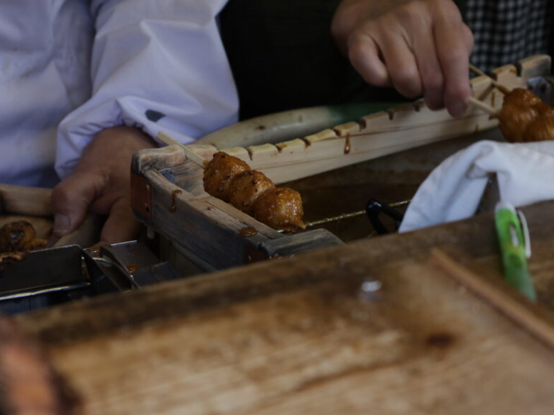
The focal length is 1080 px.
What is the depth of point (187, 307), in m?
0.67
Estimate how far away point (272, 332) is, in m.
0.66
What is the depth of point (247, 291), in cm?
68.0
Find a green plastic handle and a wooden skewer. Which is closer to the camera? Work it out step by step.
Green plastic handle: at (513, 250), depth: about 72.6 cm
Wooden skewer: at (186, 148), depth: about 98.8 cm
Depths: 72.6 < 98.8
Answer: green plastic handle
